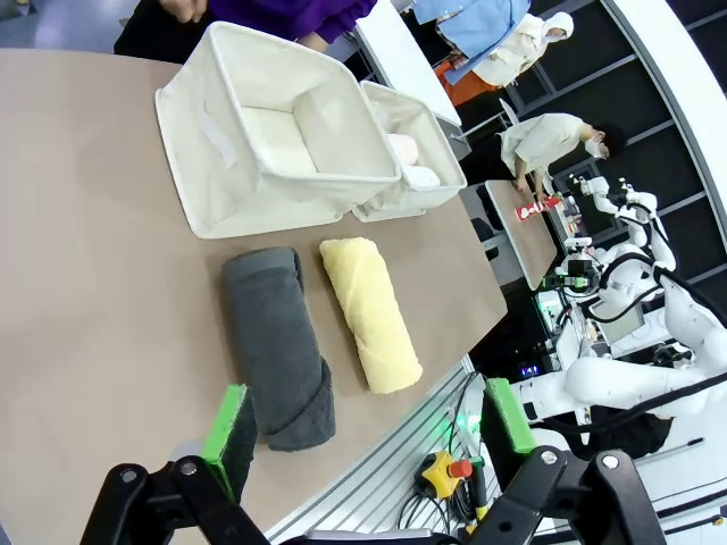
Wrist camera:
Give the depth of the yellow towel @ [368, 312] relative to the camera. Measure in inches. A rough figure will do.
21
What is the distance between the camera and the grey towel @ [277, 346] in inches? A rough figure will do.
15
How much more remote from the camera is the spot at [688, 127] than the spot at [351, 131] in inches? A rough figure will do.
92
How far back from the lens is the spot at [478, 111] in inches? A rough figure will do.
168
Find the distance between the spot at [195, 162] and the camera. Measure in inches. A rough figure will do.
17
Which would the camera see as farther away: the spot at [554, 307] or the spot at [401, 231]?
spot at [554, 307]
